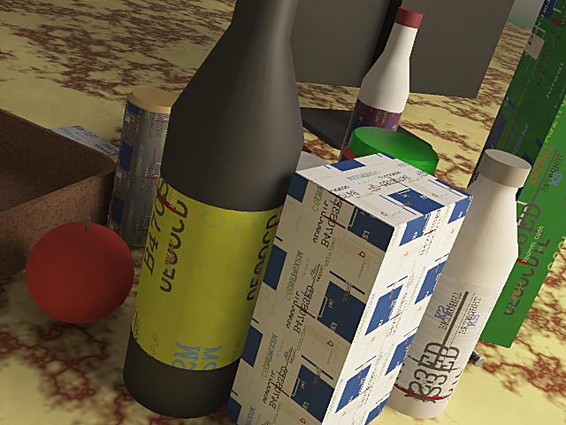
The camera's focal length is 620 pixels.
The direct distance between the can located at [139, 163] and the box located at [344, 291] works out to 26 centimetres.
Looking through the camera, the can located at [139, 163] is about 52 centimetres away.
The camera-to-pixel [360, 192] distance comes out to 33 centimetres.
